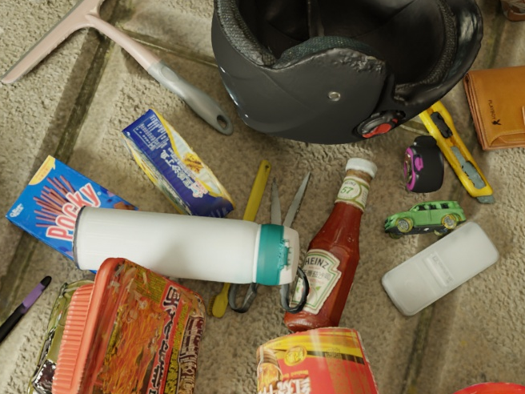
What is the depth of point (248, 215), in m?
0.811
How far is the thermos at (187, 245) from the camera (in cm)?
74.9
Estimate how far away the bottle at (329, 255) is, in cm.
80.3
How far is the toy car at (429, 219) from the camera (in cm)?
82.8
